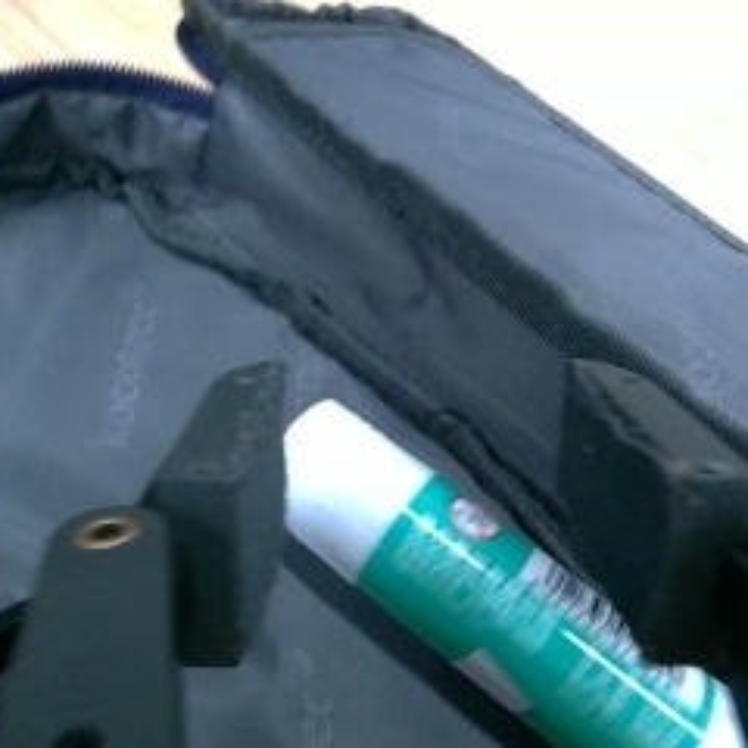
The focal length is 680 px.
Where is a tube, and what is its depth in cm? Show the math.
Pixel: (490, 581)
Opposite edges: (454, 665), (541, 551)
Size in the image = √((541 − 454)² + (665 − 551)²) = 143 px
Actual size ≈ 2.5 cm
Distance = focal length × actual size ÷ size in the image = 680 × 2.5 ÷ 143 = 11.9 cm
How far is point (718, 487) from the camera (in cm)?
6.6
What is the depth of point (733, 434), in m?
0.097
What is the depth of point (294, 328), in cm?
16.3
